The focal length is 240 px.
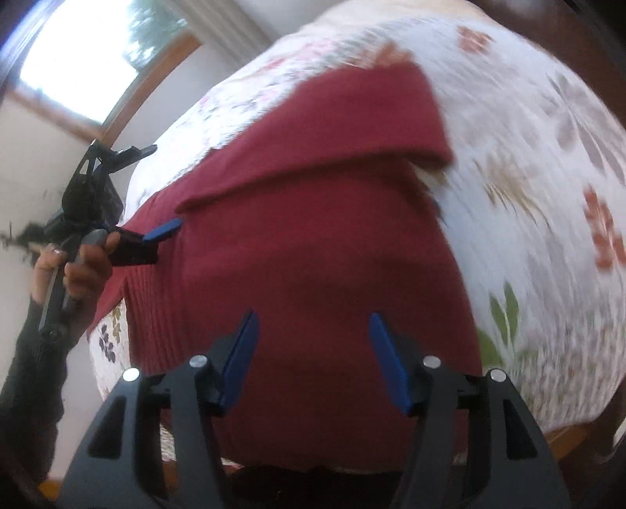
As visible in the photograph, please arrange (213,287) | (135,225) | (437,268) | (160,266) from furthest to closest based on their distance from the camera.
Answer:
(135,225), (160,266), (213,287), (437,268)

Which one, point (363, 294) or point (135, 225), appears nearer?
point (363, 294)

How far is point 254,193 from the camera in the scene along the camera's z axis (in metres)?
0.210

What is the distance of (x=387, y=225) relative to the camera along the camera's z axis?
16.9 centimetres

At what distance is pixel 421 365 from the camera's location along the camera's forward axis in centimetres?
6.7

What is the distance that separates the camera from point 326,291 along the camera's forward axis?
0.551ft

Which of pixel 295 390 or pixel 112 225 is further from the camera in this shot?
pixel 112 225

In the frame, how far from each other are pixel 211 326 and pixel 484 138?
0.348m

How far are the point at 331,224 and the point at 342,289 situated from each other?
49 millimetres

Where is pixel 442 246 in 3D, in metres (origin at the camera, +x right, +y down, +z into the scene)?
(0.094, -0.009, 0.160)

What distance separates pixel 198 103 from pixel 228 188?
3.730 feet

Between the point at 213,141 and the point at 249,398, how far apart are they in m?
0.826

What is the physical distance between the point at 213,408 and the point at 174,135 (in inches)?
52.10

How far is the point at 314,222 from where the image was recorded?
0.183 metres

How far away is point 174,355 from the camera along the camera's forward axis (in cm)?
20.8

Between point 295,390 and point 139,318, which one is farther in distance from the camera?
point 139,318

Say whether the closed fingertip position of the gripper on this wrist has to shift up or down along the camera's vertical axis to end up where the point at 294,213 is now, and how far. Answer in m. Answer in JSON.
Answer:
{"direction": "up", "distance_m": 0.072}

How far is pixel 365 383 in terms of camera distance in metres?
0.149

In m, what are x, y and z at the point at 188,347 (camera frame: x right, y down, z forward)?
(-0.124, 0.087, 0.199)

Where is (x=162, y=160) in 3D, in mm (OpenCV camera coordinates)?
(-762, -485, 941)

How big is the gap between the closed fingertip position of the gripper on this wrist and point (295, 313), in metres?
0.045

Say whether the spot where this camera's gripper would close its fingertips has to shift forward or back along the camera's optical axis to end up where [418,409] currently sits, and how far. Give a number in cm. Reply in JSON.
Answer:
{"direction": "back", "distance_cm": 7.2}

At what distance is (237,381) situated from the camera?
81 mm

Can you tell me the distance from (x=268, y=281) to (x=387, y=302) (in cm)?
8.9

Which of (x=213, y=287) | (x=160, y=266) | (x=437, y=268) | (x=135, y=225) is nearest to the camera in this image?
(x=437, y=268)

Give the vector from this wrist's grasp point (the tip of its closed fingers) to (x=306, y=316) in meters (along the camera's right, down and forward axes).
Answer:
(-0.008, 0.005, 0.039)

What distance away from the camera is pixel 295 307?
172mm
